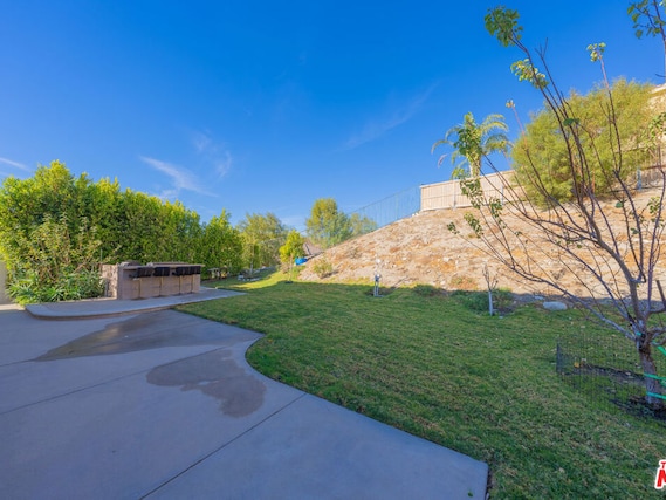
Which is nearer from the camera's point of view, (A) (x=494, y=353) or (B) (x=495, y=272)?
(A) (x=494, y=353)

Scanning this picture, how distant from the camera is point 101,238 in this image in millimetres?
9158

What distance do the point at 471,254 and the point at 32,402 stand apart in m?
10.6

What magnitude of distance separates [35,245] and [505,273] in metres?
13.8

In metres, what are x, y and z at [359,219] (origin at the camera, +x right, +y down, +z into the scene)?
(2.58, -2.78, 24.57)

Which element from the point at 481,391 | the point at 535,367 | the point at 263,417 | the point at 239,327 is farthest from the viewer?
the point at 239,327

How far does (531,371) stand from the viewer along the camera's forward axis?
3.07 m

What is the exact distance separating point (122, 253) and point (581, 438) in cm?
1248

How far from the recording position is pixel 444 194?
48.6 ft

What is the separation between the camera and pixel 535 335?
4.38 meters

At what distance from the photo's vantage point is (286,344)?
396cm

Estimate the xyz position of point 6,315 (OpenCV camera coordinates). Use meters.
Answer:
(-7.28, 1.48, 6.05)

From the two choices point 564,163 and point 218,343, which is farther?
point 564,163

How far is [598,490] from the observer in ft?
5.14

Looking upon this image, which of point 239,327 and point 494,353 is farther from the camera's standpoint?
point 239,327

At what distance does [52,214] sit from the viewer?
8.15 metres

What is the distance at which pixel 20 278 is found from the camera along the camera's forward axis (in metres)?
7.79

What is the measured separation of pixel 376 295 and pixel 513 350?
4513mm

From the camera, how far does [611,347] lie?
373 cm

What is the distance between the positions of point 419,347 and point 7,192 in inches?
446

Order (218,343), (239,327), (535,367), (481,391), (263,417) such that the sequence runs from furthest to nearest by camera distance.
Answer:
(239,327)
(218,343)
(535,367)
(481,391)
(263,417)

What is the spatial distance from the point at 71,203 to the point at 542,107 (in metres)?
17.9

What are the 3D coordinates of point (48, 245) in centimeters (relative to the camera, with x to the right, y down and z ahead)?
(-823, -12, 784)
